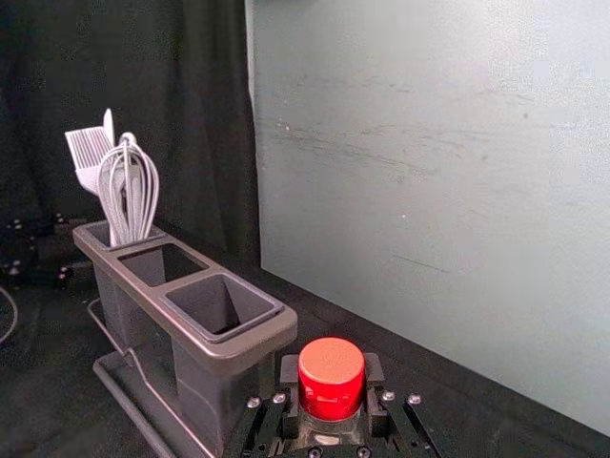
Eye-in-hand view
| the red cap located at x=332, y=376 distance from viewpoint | 138 mm |
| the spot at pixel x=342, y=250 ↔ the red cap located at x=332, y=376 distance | 750 mm |
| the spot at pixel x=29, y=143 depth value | 726 mm |
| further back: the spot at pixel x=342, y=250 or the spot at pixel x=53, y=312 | the spot at pixel x=342, y=250 |
